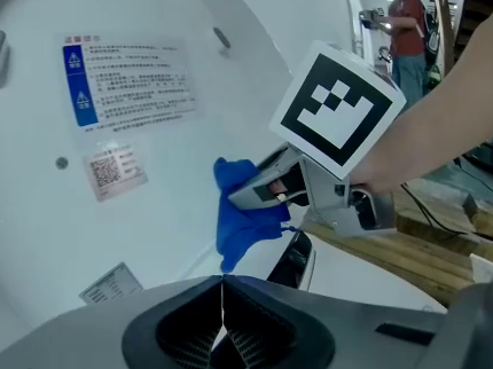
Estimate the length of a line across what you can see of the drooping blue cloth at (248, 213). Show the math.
Actual size ≈ 8.7 cm
Edge pixels: (218, 215), (287, 212)
Size in the image = √((287 − 218)² + (215 − 212)²) = 69 px
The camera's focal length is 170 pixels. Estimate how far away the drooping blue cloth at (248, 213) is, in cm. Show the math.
Distance = focal length × actual size ÷ size in the image = 170 × 8.7 ÷ 69 = 21.4 cm
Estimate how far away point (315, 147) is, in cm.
10.3
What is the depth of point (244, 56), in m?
0.264
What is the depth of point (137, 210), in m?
0.154
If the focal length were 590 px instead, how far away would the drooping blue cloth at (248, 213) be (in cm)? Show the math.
Distance = focal length × actual size ÷ size in the image = 590 × 8.7 ÷ 69 = 74.4 cm
